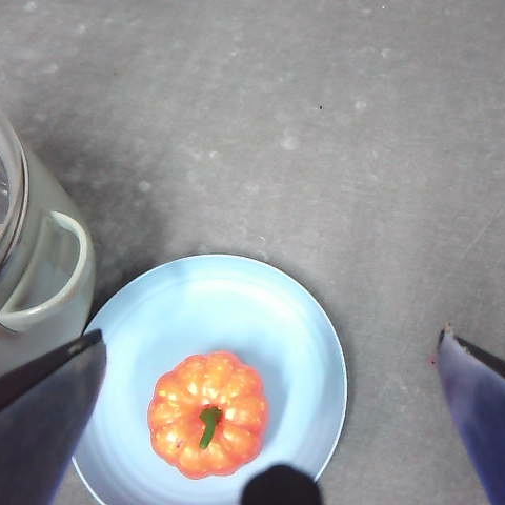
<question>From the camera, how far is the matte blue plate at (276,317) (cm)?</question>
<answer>Maybe 38.0 cm.</answer>
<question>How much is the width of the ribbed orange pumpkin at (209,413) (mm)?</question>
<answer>75 mm, roughly.</answer>
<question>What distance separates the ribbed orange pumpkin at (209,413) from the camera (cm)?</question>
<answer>Maybe 29.5 cm.</answer>
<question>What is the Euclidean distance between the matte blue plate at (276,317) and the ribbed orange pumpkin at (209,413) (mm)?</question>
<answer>Somewhere around 106 mm.</answer>
